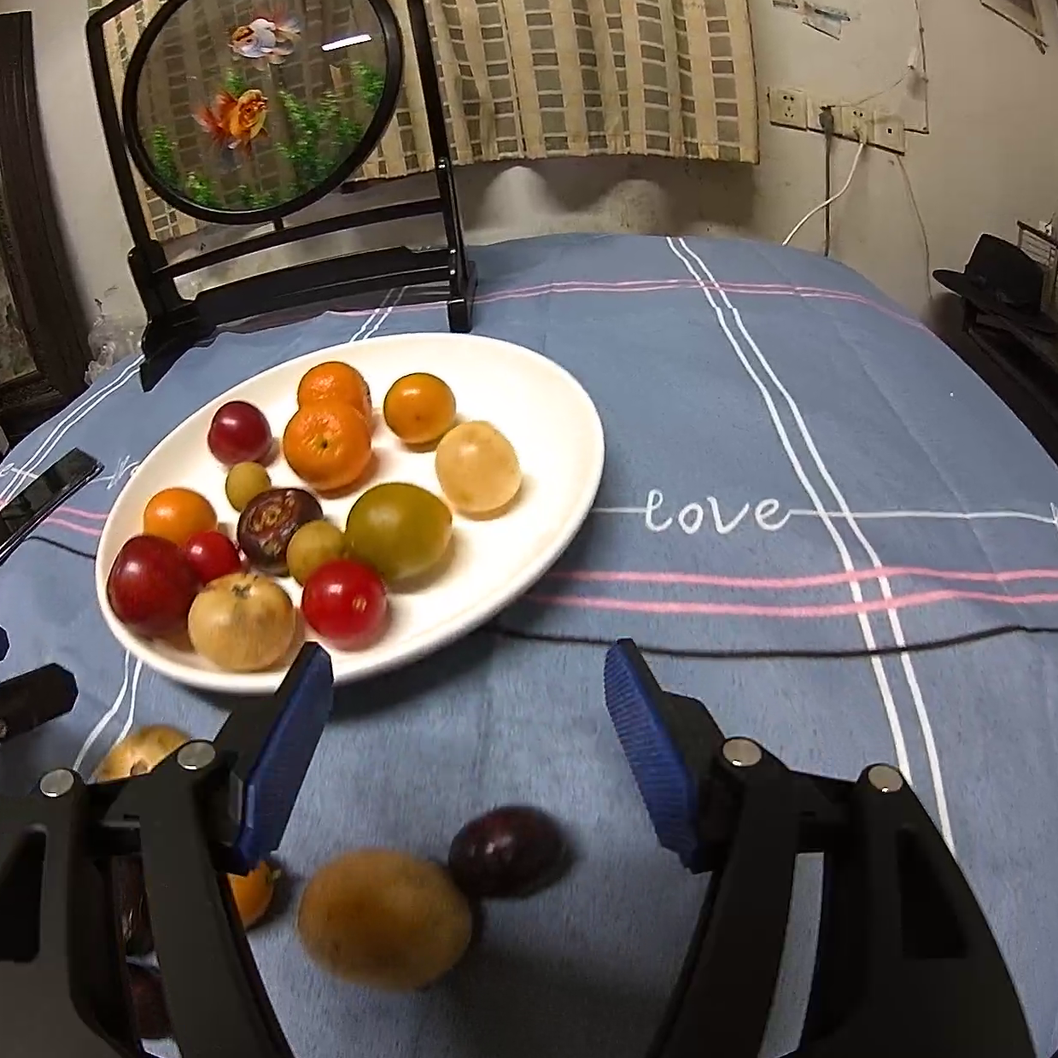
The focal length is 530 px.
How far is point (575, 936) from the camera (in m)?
0.106
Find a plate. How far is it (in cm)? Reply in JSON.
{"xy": [505, 384], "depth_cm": 28.7}
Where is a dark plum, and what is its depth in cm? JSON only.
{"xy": [510, 850], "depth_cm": 11.2}
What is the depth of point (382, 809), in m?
0.145
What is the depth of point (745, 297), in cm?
36.8
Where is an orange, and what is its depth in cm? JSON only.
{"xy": [324, 442], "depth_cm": 23.9}
